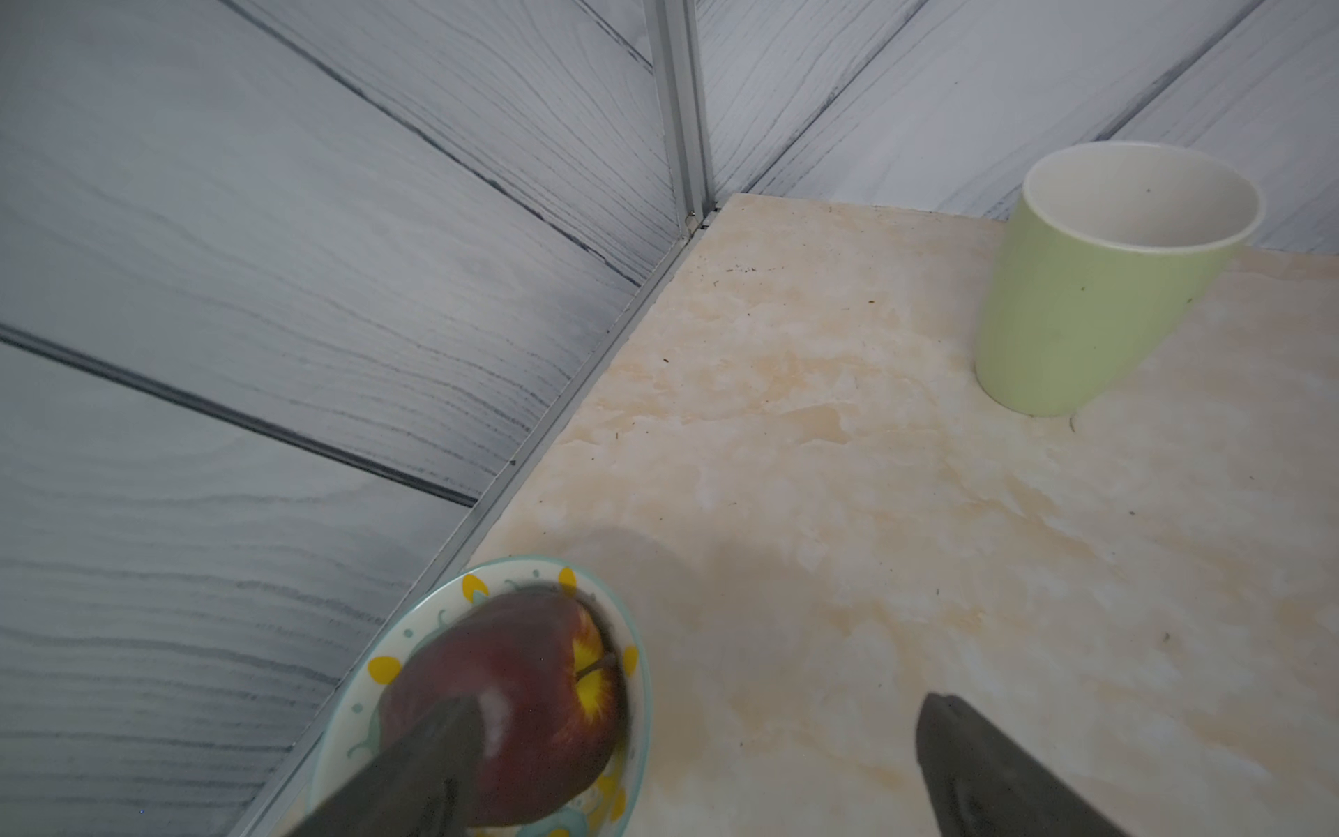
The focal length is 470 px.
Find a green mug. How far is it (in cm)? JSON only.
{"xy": [1132, 219], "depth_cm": 21.1}
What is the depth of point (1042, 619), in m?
0.20
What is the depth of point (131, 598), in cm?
19.3
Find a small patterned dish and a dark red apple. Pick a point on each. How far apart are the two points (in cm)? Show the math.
Small patterned dish: at (597, 812), depth ≈ 15.7 cm
Dark red apple: at (523, 655), depth ≈ 14.5 cm
Gap across the image ≈ 5.8 cm
Depth gap = 15.7 - 14.5 = 1.2 cm
Distance = √(gap across the image² + depth gap²) = √(5.8² + 1.2²) = 5.9 cm
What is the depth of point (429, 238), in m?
0.26
